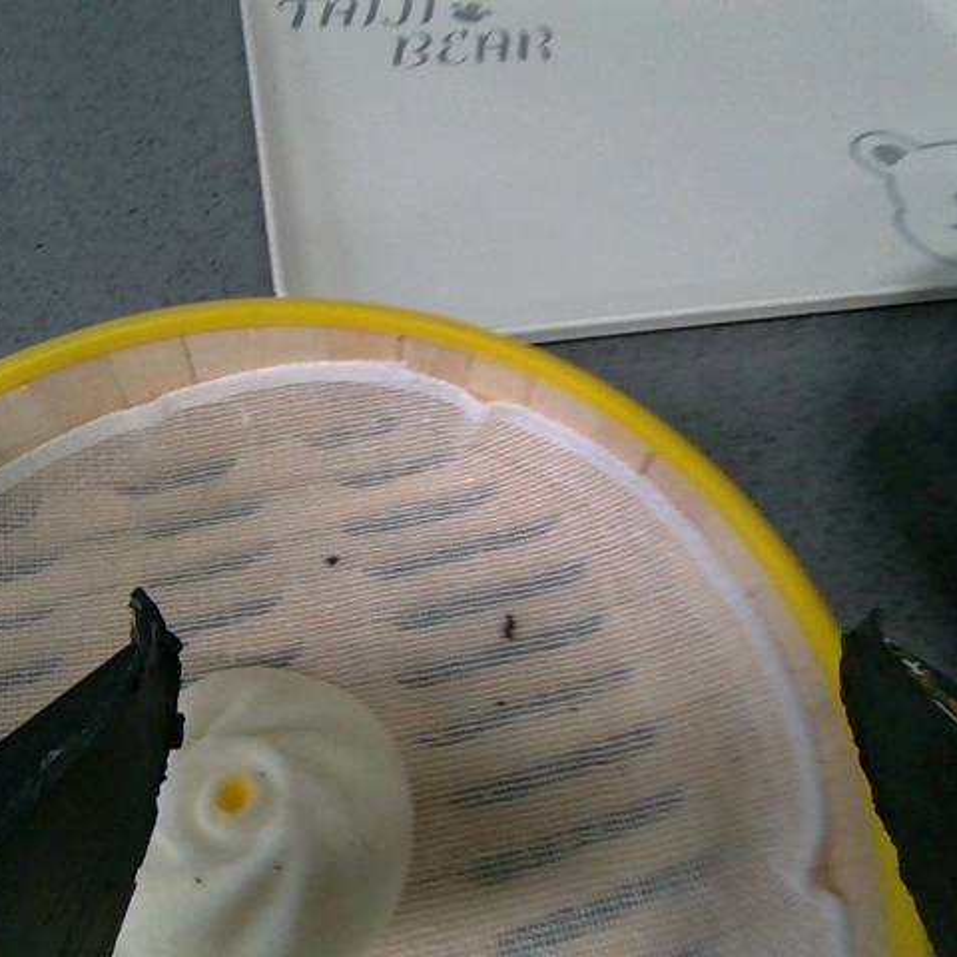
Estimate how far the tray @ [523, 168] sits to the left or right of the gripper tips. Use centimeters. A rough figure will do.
Right by 3 centimeters.

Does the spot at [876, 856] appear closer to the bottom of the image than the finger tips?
Yes.

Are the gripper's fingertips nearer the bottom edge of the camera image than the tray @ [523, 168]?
Yes.

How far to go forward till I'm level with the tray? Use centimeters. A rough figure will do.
~27 centimeters.

